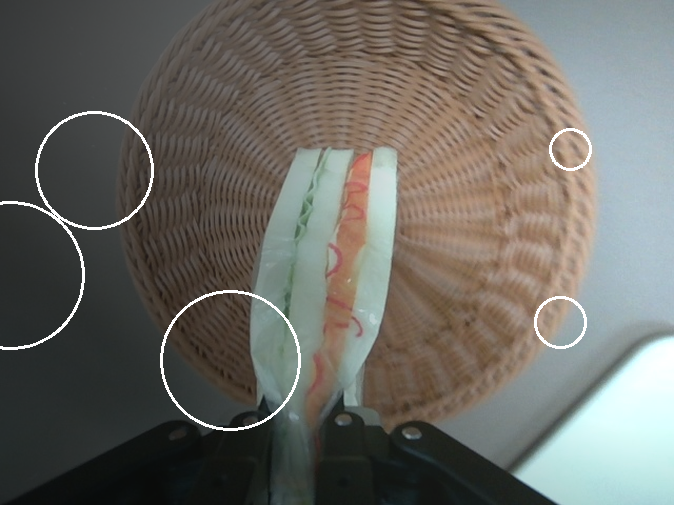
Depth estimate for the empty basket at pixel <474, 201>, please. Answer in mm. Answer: 275 mm
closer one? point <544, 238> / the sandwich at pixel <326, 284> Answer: The sandwich at pixel <326, 284>
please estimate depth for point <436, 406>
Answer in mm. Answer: 270 mm
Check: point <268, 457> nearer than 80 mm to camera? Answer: Nope
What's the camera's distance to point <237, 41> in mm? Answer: 243 mm
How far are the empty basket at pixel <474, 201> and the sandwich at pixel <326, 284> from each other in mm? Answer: 166 mm
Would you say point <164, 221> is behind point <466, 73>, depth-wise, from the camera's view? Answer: Yep
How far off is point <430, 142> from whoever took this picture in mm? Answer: 269 mm
